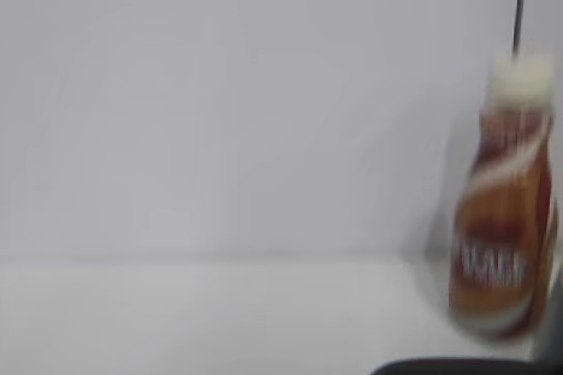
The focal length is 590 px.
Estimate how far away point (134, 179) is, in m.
0.415
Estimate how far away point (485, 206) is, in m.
0.313
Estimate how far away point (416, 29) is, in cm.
36.1
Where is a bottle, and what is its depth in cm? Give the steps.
Location: (505, 218)
Opposite edges: (494, 338), (522, 56)
Apparent span = √((522 - 494)² + (338 - 56)²) = 283 px
Actual span ≈ 15.3 cm
Distance = focal length · actual span / apparent span = 590 · 15.3 / 283 = 31.9 cm
